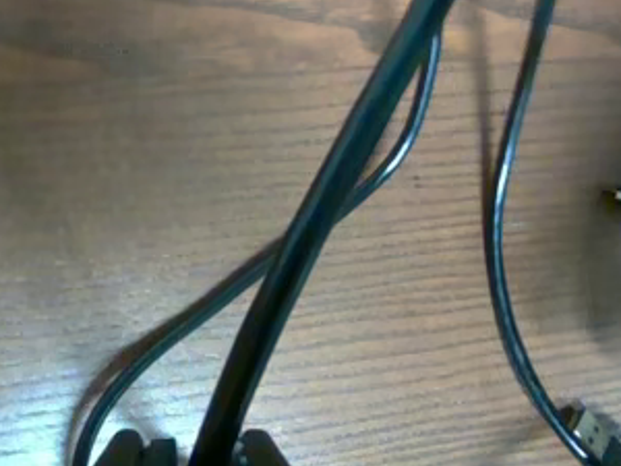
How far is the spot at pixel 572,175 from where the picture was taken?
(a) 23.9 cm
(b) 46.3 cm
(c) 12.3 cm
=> a
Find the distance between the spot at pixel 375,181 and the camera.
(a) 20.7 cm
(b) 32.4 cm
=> a
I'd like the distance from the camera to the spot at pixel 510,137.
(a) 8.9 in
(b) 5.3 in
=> a
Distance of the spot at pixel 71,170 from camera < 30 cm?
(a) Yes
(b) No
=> a
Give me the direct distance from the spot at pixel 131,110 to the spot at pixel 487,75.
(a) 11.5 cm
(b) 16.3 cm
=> a
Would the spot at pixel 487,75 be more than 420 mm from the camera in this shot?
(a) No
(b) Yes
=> a
